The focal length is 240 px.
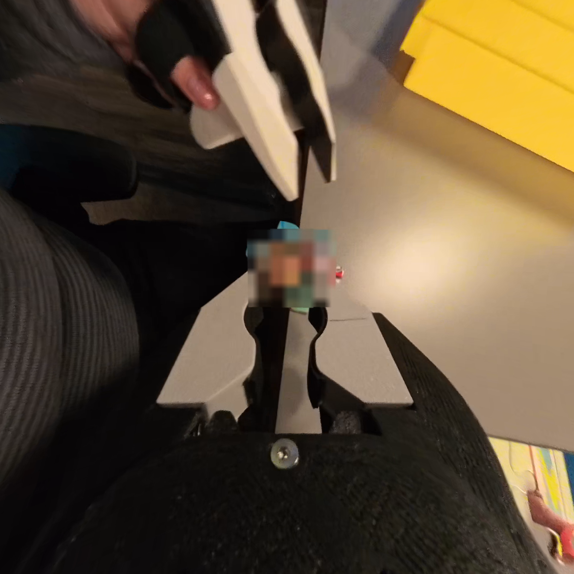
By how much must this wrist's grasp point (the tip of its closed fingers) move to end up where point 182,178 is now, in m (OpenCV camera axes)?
(-0.392, -0.391, 0.749)

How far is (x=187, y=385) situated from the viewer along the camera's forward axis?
68mm

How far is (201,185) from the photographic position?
905mm

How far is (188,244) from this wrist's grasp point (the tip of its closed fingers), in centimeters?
15.5

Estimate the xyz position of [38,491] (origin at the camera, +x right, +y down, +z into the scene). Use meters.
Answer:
(-0.119, 0.098, 0.115)

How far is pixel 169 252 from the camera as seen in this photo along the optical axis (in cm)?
25.1

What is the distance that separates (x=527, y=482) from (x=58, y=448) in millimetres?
267

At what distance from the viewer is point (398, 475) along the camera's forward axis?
4.7 cm

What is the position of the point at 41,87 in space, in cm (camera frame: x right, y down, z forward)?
(-95.3, -77.6, 93.5)

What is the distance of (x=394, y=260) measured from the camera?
0.596ft

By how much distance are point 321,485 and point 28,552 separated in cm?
16.7

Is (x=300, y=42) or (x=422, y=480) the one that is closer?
(x=422, y=480)

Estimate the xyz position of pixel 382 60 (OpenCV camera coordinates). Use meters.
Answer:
(0.100, -0.238, 0.253)

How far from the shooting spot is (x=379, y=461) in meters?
0.049

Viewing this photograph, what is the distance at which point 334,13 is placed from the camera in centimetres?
26.6

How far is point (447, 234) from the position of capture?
197 mm

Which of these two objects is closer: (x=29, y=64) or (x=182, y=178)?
(x=29, y=64)

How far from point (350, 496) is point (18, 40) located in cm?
27.7

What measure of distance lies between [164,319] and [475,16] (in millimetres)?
344

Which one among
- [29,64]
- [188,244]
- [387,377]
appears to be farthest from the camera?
[188,244]

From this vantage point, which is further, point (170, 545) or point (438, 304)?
point (438, 304)

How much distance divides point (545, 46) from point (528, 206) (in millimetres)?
116

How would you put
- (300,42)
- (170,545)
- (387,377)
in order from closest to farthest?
(170,545), (387,377), (300,42)

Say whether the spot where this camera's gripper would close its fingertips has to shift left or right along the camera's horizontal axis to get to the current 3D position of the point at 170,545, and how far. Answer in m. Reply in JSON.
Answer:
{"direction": "left", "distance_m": 0.019}

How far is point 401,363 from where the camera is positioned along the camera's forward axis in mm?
74

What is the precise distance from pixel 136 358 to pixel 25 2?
214 millimetres

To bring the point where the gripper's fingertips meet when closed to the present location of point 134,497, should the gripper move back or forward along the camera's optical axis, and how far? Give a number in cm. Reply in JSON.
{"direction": "back", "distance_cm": 10.9}
